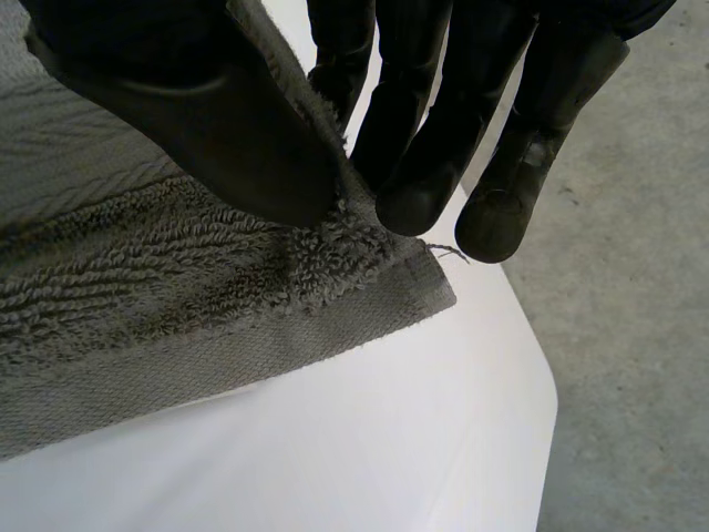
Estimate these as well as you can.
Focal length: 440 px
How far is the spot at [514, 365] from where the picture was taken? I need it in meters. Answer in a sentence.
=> The spot at [514, 365] is at a depth of 0.478 meters.
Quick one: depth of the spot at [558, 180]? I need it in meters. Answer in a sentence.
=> From the lens, the spot at [558, 180] is about 0.500 meters away.
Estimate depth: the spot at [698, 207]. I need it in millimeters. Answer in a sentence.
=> The spot at [698, 207] appears at a camera distance of 444 millimeters.
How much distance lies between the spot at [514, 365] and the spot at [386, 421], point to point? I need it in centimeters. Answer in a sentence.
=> A string stretched from the spot at [514, 365] to the spot at [386, 421] would measure 25.9 centimeters.
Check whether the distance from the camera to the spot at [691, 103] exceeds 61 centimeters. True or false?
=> false
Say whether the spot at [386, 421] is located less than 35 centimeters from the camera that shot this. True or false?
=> true
